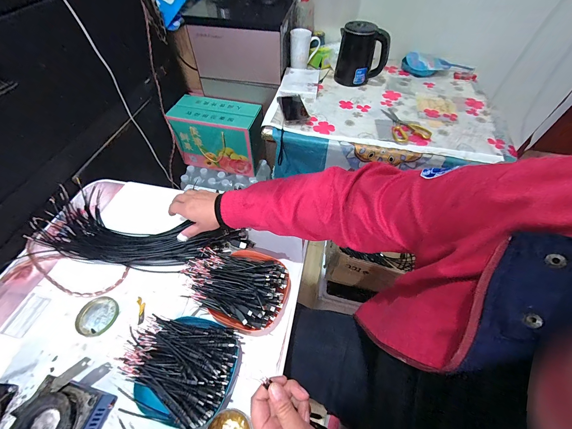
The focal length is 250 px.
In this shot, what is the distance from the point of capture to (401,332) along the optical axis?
0.930 ft

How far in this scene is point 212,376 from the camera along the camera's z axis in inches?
13.87

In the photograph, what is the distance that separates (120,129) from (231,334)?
691 mm

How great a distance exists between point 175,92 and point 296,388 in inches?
39.75

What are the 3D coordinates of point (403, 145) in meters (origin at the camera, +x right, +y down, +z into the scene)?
(0.338, -0.197, 0.721)

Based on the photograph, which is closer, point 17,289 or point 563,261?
point 563,261

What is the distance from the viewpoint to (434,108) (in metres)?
0.83

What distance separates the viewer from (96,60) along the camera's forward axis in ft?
2.03

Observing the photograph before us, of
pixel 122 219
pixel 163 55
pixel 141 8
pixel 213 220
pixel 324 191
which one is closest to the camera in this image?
pixel 324 191

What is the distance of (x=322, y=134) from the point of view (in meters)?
0.75

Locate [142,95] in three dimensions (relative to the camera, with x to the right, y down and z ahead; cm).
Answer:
(-44.6, -36.9, 77.6)

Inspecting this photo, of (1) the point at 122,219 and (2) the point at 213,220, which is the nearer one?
(2) the point at 213,220

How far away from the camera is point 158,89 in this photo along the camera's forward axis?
856mm

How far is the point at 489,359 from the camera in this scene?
185mm

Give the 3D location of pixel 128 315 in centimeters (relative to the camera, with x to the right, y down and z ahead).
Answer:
(-28.3, 18.2, 45.1)

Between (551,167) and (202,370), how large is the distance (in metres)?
0.45

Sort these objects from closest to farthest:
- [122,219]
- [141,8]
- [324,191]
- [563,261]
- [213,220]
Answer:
[563,261] < [324,191] < [213,220] < [122,219] < [141,8]

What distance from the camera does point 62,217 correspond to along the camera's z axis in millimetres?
566

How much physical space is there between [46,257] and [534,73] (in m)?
1.96

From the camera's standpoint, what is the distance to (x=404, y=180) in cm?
32.4

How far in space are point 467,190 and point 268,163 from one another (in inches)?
37.90

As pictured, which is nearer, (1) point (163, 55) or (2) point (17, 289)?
(2) point (17, 289)

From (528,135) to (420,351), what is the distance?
162.8 cm
